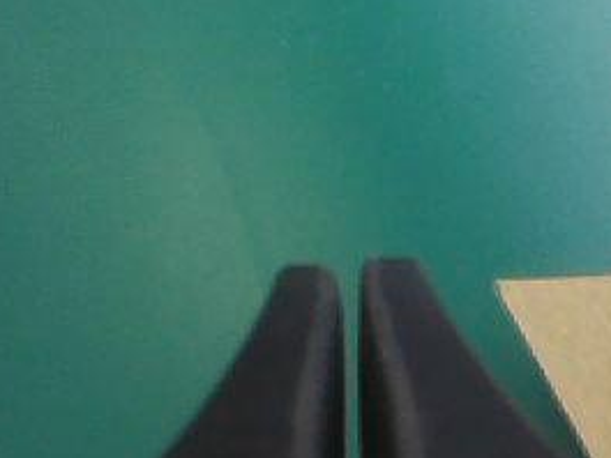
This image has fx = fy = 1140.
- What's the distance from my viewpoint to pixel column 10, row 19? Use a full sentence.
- The distance from the camera to pixel column 10, row 19 is 57.5 centimeters.
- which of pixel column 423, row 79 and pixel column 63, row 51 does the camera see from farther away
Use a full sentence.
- In terms of distance to the camera, between pixel column 423, row 79 and pixel column 63, row 51 the larger belongs to pixel column 63, row 51.
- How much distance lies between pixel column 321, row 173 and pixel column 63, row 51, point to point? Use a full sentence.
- Measured point to point, pixel column 321, row 173 and pixel column 63, row 51 are 16.1 centimeters apart.
